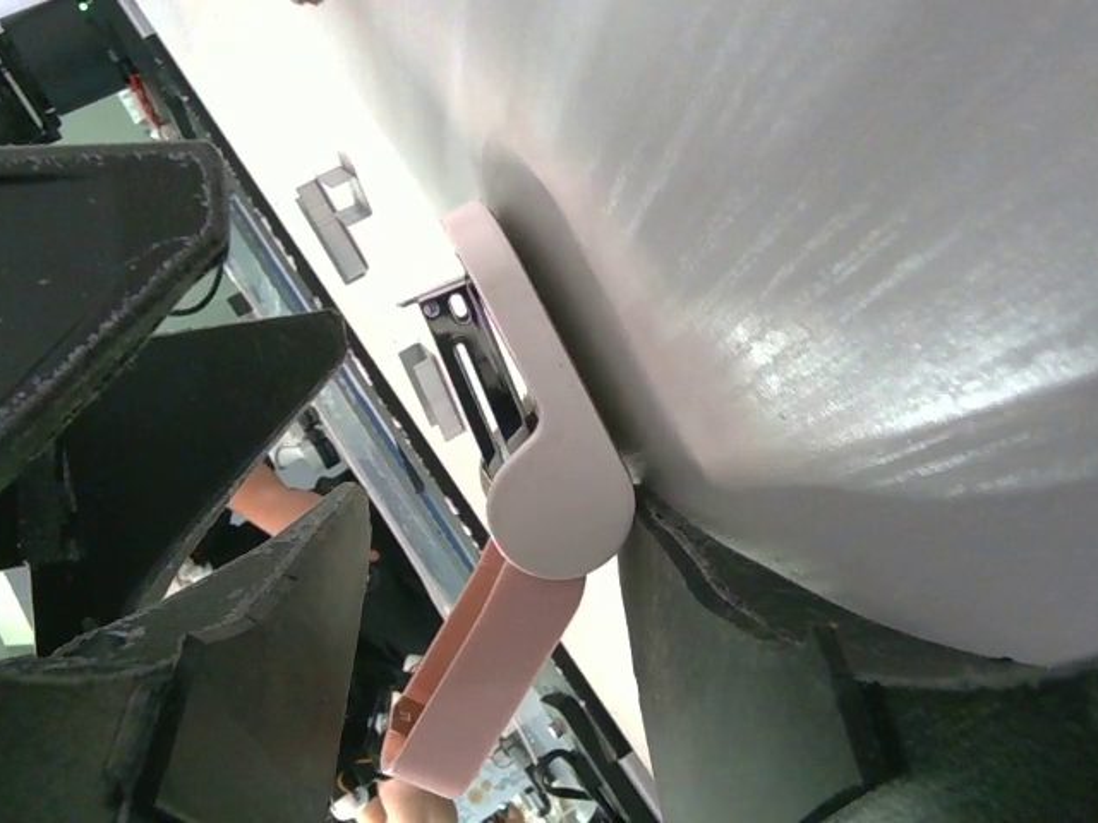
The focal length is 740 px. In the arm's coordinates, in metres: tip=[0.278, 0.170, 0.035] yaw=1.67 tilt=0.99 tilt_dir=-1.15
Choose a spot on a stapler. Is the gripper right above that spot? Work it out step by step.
Stapler: pixel (553, 472)
Going straight down, the gripper lands at: (581, 438)
Offset right in the image ~ 0.010 m, after correcting for the viewing angle (in raw pixels, the point is left of the landing spot)
Offset up in the image ~ 0.029 m, after correcting for the viewing angle (in raw pixels, the point is below the landing spot)
Image right, in the arm's axes = (cos(yaw), sin(yaw)) = (cos(1.67), sin(1.67)) = (-0.099, 0.995)
Image up, in the arm's axes = (-sin(yaw), cos(yaw)) = (-0.995, -0.099)
Move = offset right * image right + offset up * image up = 0.010 * (-0.099, 0.995) + 0.029 * (-0.995, -0.099) = (-0.030, 0.007) m
Goal = tip + move = (0.278, 0.170) + (-0.030, 0.007) = (0.248, 0.177) m
Distance to move = sqrt((-0.030)**2 + 0.007**2) = 0.031 m
Lined up (within 0.02 m)? 0.031 >= 0.02, so no
